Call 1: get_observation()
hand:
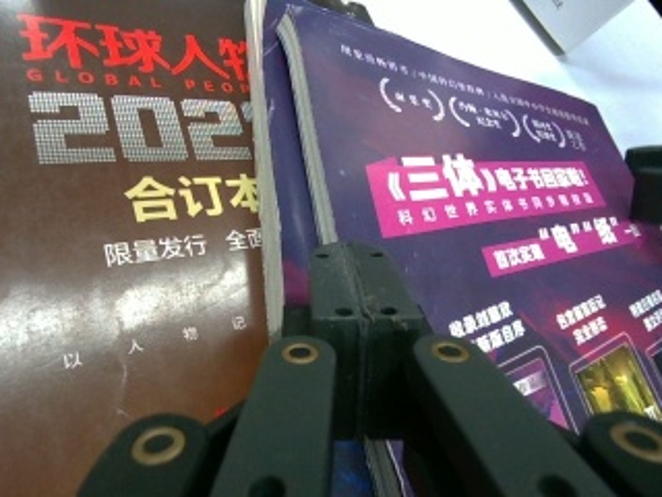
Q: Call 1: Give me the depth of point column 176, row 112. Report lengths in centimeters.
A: Around 13.2cm
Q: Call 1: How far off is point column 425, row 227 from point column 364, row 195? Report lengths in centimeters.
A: Around 2.2cm
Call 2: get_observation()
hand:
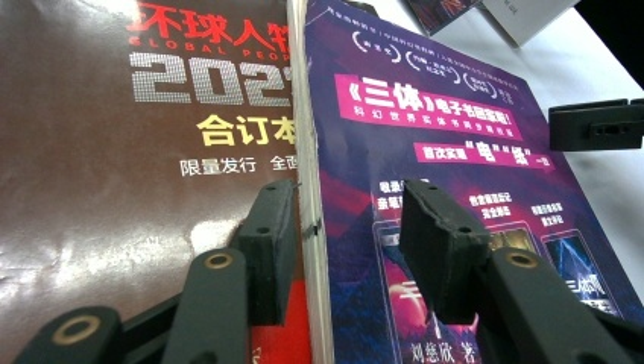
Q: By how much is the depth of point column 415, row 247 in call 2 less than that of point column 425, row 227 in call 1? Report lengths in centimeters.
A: 4.3cm
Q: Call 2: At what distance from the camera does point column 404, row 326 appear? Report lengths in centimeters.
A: Around 10.1cm
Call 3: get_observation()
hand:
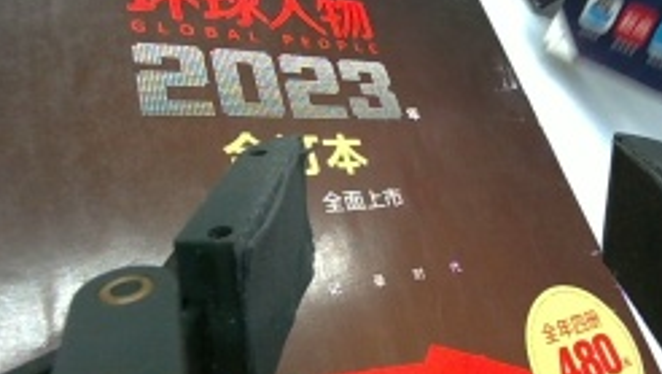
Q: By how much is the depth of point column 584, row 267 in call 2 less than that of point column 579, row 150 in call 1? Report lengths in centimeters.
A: 5.4cm
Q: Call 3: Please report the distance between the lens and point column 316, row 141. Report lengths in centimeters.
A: Around 16.5cm
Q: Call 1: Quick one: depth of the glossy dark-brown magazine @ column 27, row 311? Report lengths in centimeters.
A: Around 9.3cm
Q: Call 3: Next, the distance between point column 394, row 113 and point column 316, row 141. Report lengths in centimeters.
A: Around 3.2cm
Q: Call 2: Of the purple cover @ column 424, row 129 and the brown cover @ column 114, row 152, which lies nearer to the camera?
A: The brown cover
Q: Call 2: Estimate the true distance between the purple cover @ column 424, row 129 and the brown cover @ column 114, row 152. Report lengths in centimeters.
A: Around 12.3cm
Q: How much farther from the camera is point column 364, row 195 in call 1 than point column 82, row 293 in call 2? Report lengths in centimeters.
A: 3.8cm
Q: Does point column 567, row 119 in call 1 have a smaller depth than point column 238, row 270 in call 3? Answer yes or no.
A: No
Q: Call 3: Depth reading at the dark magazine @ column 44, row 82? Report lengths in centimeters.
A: Around 14.0cm
